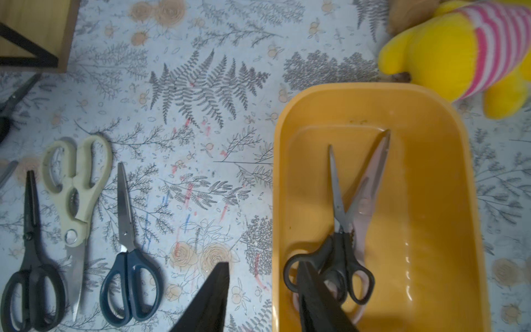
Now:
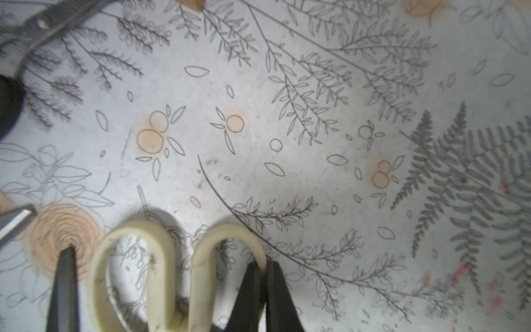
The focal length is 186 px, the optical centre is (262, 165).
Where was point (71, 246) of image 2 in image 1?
[32, 170]
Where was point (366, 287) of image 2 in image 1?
[150, 143]
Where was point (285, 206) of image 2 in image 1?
[109, 124]
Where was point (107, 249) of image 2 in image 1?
[45, 165]
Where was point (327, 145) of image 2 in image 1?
[119, 97]
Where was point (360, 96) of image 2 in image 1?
[126, 76]
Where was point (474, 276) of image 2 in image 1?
[194, 122]
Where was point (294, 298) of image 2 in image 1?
[122, 159]
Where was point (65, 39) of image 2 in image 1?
[22, 99]
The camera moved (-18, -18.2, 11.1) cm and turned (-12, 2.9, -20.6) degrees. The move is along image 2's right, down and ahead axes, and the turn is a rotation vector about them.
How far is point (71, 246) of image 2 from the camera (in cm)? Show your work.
Same point in image 1: (32, 170)
Lens distortion: small
Without the rotation = (32, 170) rotated by (12, -2.9, 20.6) degrees = (12, 35)
Shift in y = 35 - 246 = -211 px
Pixels from centre = 35 - 165 = -130 px
Depth = (focal length · move down - pixels from centre · move ahead) / shift = (186 · (-18.2) - (-130) · 11.1) / (-211) = (-3385.2 - (-1443)) / (-211) = -1942.2 / (-211) = 9.2 cm
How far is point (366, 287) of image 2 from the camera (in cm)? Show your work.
Same point in image 1: (150, 143)
Lens distortion: small, but non-square pixels can throw off triangulation
Depth ≈ 10.0 cm
